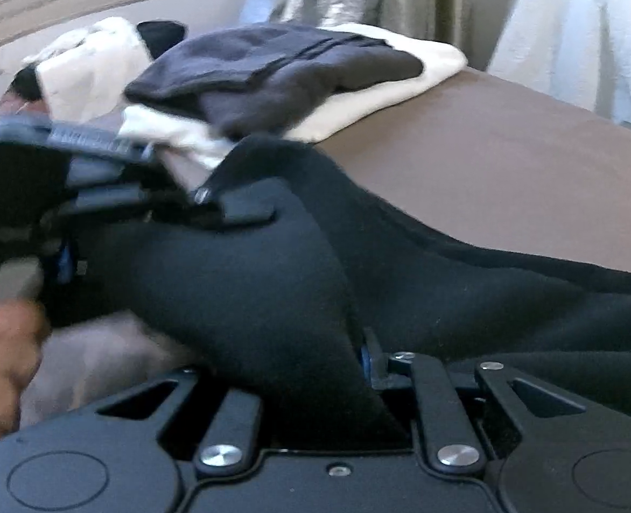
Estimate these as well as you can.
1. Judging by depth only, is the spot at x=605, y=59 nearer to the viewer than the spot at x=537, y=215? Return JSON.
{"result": false}
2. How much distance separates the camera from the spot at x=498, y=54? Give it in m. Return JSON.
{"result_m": 0.823}
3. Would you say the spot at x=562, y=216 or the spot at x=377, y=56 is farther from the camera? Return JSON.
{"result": "spot at x=377, y=56"}
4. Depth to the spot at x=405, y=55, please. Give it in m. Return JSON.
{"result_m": 0.503}
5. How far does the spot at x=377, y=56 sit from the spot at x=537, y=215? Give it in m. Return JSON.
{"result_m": 0.295}
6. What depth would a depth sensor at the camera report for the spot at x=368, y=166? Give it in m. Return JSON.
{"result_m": 0.371}
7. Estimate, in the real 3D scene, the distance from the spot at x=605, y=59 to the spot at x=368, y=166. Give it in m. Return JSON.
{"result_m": 0.700}
